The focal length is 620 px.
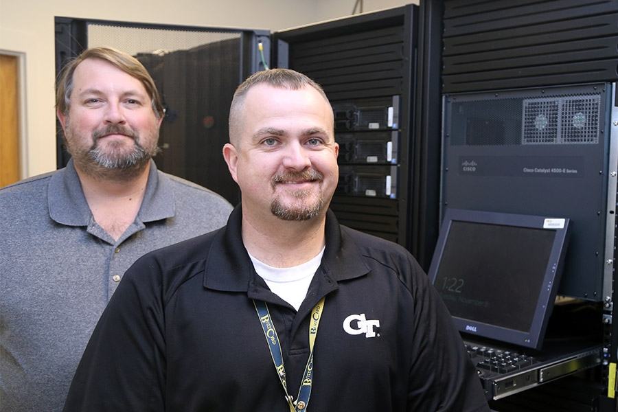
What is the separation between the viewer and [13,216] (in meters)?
1.58

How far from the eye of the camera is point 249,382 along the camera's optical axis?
1.09 meters

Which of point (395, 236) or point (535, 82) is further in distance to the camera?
point (395, 236)

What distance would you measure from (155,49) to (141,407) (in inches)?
54.5

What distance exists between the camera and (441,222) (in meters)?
2.03

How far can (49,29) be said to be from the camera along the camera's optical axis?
3463 mm

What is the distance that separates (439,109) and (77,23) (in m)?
1.23

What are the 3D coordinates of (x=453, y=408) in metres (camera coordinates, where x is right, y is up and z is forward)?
(0.28, -0.39, 1.18)

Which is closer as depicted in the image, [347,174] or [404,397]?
[404,397]

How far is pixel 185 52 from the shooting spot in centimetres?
218

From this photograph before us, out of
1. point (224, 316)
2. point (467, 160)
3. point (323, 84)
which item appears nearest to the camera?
point (224, 316)

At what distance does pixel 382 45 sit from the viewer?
2104mm

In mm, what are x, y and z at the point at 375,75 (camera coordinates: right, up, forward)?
(230, 449, 2127)

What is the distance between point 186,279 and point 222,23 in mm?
3267

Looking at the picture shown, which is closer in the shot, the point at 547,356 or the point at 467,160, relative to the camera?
the point at 547,356

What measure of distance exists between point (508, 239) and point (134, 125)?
112 centimetres

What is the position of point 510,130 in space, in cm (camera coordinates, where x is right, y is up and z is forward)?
(60, 22, 185)

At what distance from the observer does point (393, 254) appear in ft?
4.17

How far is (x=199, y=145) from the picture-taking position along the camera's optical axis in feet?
7.27

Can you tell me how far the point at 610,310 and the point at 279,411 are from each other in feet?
3.25

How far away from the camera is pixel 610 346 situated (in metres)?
1.60

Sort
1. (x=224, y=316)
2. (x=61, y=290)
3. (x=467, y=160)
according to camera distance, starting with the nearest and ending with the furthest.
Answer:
1. (x=224, y=316)
2. (x=61, y=290)
3. (x=467, y=160)

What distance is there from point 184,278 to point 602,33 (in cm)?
123
